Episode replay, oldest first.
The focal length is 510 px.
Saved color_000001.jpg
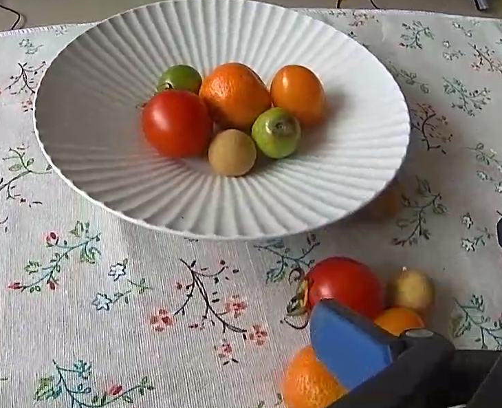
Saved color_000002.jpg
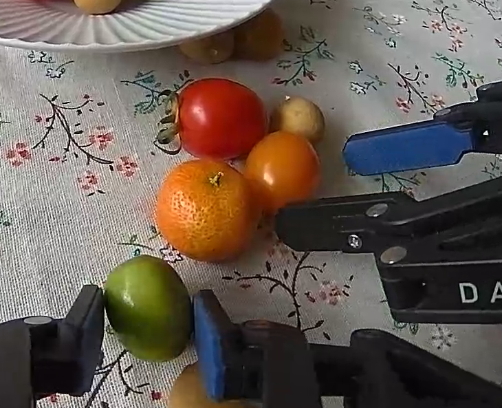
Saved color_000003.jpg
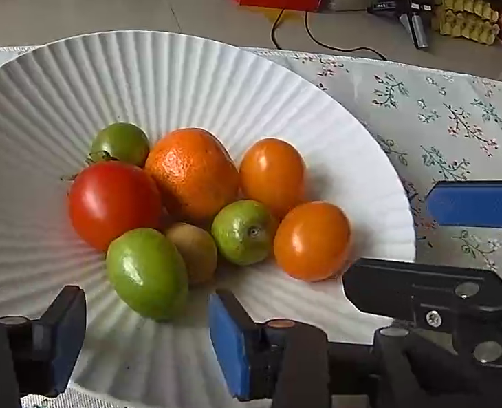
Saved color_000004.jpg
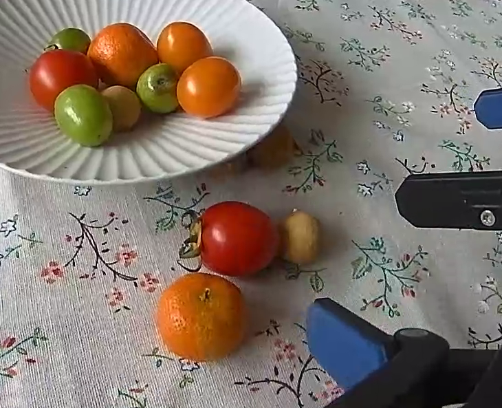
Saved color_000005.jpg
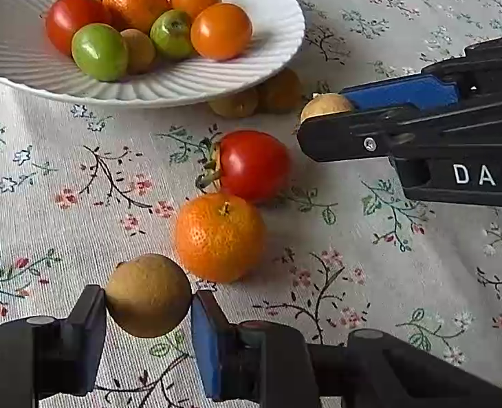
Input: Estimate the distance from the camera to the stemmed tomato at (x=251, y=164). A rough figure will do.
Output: approximately 22 centimetres
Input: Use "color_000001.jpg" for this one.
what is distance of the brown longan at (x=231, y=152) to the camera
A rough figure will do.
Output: approximately 27 centimetres
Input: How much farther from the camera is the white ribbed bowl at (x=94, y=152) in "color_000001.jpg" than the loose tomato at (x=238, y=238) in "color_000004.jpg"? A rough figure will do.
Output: 3 centimetres
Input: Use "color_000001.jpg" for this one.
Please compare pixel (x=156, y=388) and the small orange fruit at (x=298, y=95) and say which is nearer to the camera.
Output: pixel (x=156, y=388)
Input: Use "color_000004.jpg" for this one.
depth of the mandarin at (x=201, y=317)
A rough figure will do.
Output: approximately 19 centimetres
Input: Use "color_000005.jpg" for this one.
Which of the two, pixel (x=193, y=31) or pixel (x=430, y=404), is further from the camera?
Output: pixel (x=193, y=31)
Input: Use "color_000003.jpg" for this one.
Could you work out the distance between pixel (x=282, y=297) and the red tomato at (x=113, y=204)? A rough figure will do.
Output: approximately 8 centimetres
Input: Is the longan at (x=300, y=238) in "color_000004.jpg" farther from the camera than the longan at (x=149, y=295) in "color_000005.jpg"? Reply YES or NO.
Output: YES
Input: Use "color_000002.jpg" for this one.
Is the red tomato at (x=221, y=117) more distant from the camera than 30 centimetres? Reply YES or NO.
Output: NO
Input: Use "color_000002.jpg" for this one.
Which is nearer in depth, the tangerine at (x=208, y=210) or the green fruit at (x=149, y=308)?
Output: the green fruit
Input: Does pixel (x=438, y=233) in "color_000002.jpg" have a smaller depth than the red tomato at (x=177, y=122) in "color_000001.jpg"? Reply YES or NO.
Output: YES
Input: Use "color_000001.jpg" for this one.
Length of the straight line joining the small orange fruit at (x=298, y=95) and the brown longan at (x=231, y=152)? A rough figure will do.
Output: approximately 5 centimetres
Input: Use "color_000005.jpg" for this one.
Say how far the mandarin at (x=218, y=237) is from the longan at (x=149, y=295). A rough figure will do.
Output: approximately 6 centimetres
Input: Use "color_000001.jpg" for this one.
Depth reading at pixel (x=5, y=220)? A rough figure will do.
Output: approximately 25 centimetres
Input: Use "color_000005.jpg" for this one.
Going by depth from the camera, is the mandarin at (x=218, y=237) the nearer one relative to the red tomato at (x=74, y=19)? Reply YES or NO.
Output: YES
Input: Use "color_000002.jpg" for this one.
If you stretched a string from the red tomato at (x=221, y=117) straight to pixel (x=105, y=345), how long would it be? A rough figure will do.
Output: approximately 9 centimetres
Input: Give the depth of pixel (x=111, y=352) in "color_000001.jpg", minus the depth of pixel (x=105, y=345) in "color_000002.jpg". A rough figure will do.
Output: 5 centimetres
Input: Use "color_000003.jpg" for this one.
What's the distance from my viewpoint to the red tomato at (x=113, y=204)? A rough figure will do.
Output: approximately 19 centimetres
